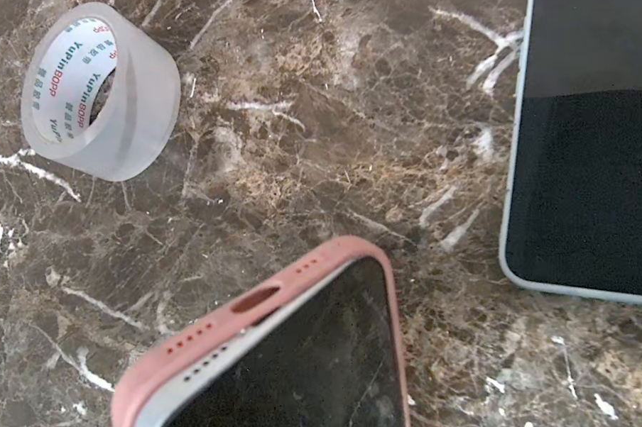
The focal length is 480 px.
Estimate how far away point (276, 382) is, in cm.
10.6
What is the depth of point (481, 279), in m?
0.221
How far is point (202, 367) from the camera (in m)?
0.095
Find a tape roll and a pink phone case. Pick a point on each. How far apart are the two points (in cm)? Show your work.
Tape roll: at (85, 63), depth ≈ 33.7 cm
Pink phone case: at (284, 288), depth ≈ 10.5 cm
Offset in the image plane ≈ 20.4 cm
Depth offset = 33.7 − 10.5 = 23.2 cm
Distance = √(offset in the image plane² + depth offset²) = √(20.4² + 23.2²) = 30.9 cm
